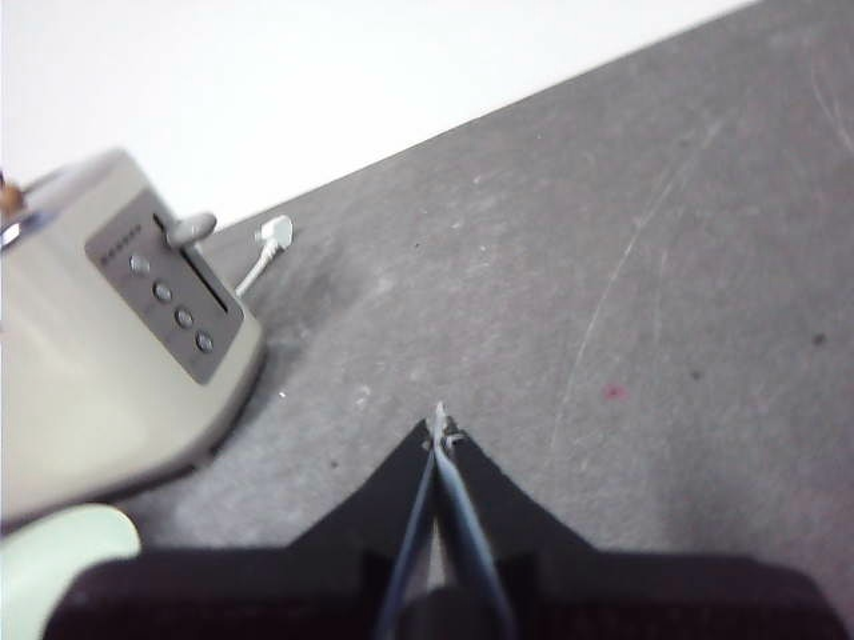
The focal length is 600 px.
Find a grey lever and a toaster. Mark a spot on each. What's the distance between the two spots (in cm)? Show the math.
Grey lever: at (191, 230), depth: about 39.0 cm
Toaster: at (135, 350), depth: about 35.5 cm
Offset in the image plane: about 7.8 cm
Depth offset = 39.0 - 35.5 = 3.5 cm
Total distance = sqrt(offset in the image plane^2 + depth offset^2) = sqrt(7.8^2 + 3.5^2) = 8.5 cm
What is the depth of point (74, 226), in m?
0.335
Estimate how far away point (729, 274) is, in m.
0.327
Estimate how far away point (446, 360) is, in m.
0.378
